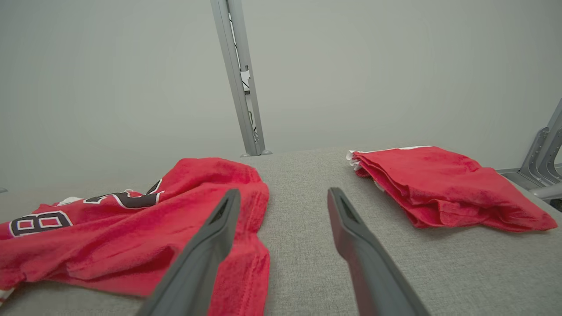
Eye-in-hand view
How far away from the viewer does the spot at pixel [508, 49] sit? 56.7 cm
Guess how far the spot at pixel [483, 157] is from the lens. 73.3 cm
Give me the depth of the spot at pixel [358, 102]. 64.7 cm
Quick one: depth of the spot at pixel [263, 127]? 68.5 cm
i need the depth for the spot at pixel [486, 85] 61.6 cm
